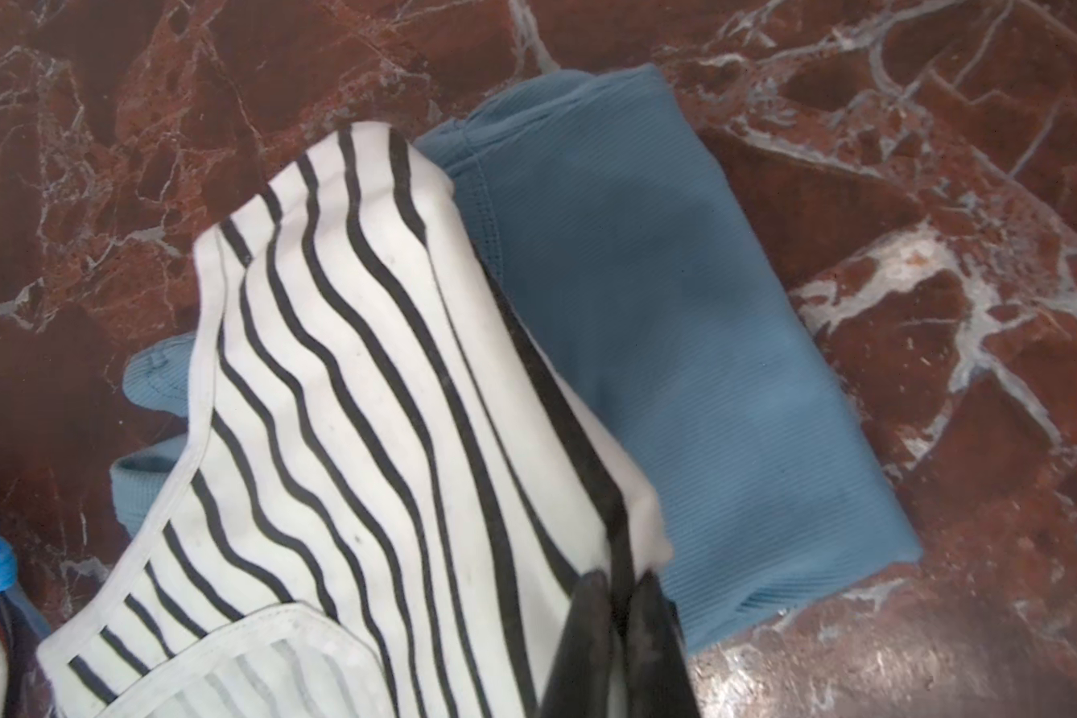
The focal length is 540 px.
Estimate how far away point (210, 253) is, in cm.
18.7
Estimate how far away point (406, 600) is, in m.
0.167
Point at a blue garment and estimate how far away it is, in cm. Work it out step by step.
Pixel: (606, 224)
Edge pixels: (527, 81), (811, 601)
Size in pixels = √((811 - 527)² + (601 - 81)²) = 592 px
Actual size ≈ 18.5 cm
Distance = focal length × actual size / size in pixels = 540 × 18.5 / 592 = 16.9 cm
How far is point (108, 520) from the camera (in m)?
0.241
